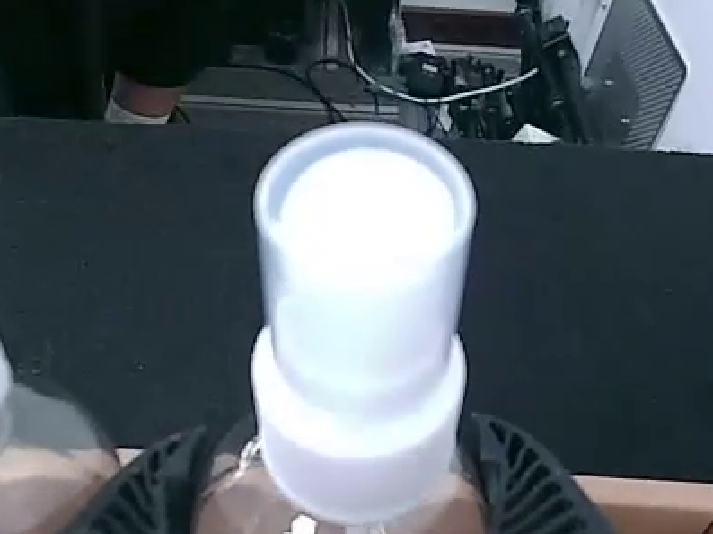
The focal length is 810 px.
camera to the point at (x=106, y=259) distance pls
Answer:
approx. 9.1 inches
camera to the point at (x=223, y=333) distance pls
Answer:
approx. 8.7 inches
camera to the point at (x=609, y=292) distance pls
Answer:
approx. 9.3 inches
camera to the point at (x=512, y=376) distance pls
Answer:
approx. 8.6 inches
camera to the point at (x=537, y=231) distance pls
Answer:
approx. 9.8 inches
